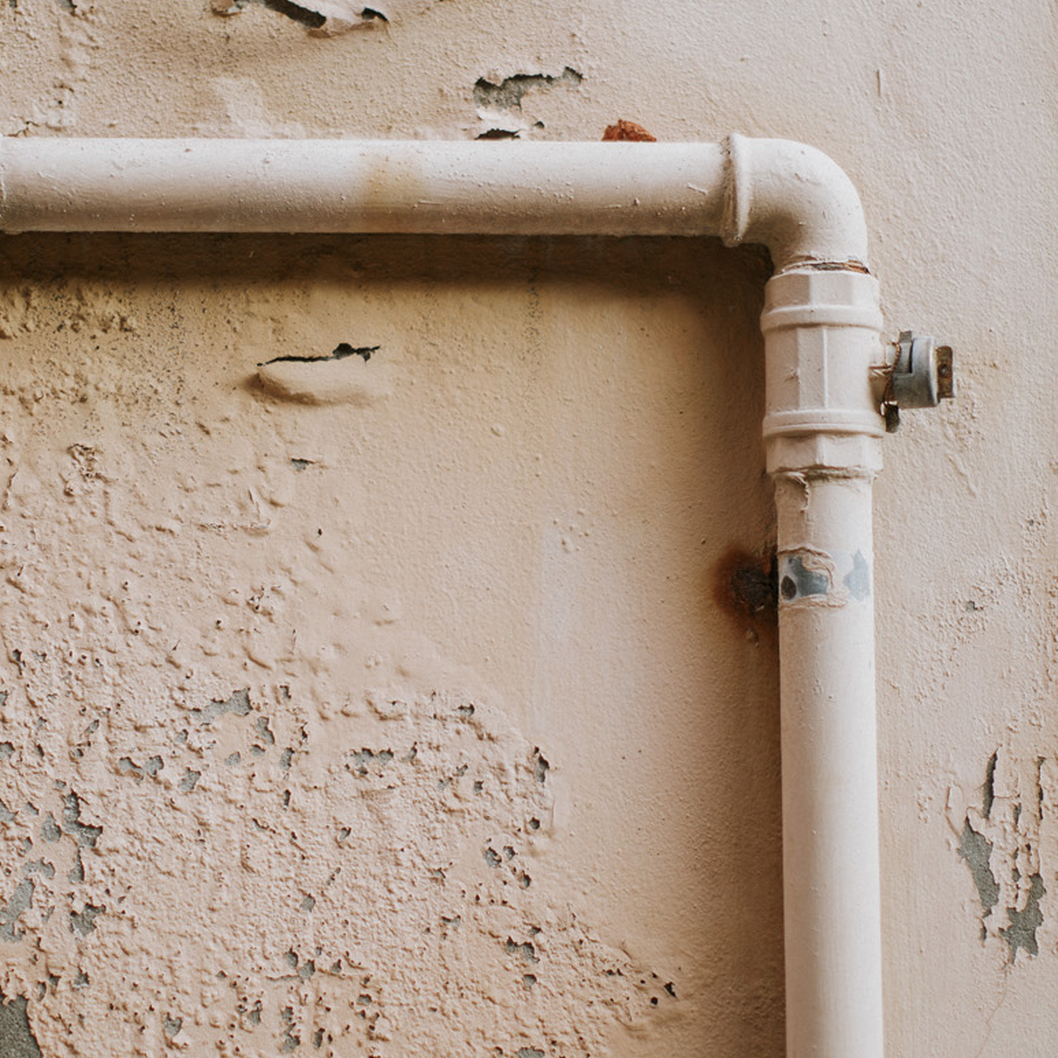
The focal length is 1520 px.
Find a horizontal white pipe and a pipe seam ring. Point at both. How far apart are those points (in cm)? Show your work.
Horizontal white pipe: pixel (328, 179), depth ≈ 65.7 cm
Pipe seam ring: pixel (823, 424), depth ≈ 64.2 cm
Difference in the image plane ≈ 23.4 cm
Depth difference = 65.7 - 64.2 = 1.5 cm
Total distance = √(difference in the image plane² + depth difference²) = √(23.4² + 1.5²) = 23.4 cm
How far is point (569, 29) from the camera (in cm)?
70.6
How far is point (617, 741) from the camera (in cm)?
67.6
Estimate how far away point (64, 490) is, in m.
0.69
